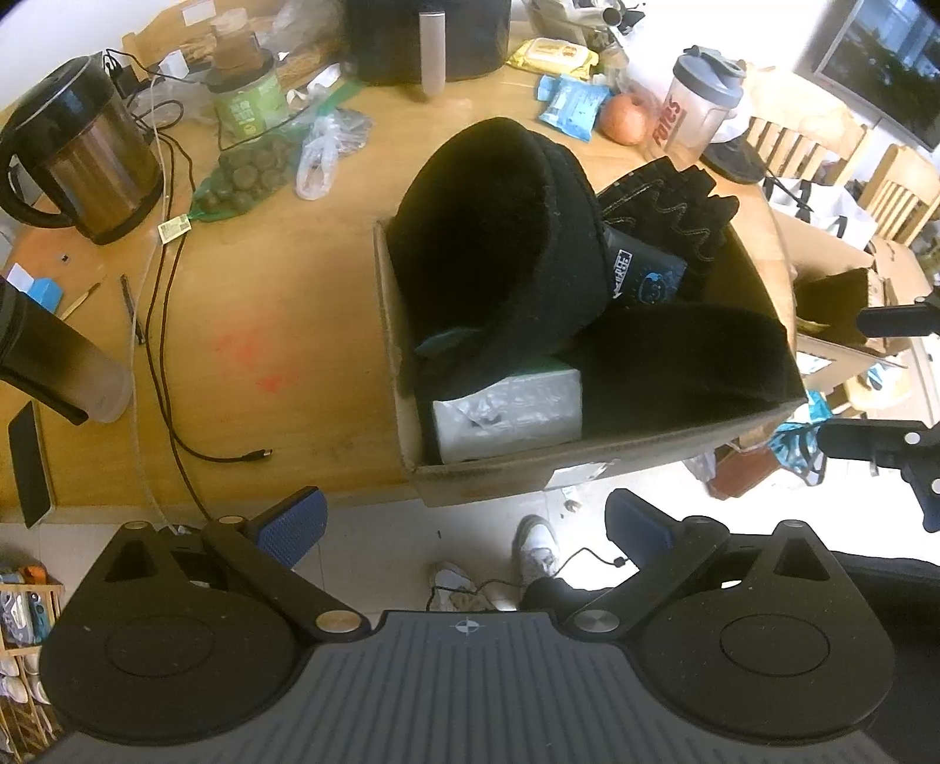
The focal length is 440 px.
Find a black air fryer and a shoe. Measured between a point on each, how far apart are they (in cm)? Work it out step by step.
Black air fryer: at (396, 38), depth ≈ 45.4 cm
Shoe: at (536, 553), depth ≈ 99.6 cm
Difference across the image ≈ 92.3 cm
Depth difference = 99.6 - 45.4 = 54.2 cm
Distance = sqrt(difference across the image^2 + depth difference^2) = sqrt(92.3^2 + 54.2^2) = 107.0 cm
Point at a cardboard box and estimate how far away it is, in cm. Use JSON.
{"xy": [735, 282], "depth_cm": 28.1}
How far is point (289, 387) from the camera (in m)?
0.395
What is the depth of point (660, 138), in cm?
47.7
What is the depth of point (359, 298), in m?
0.429
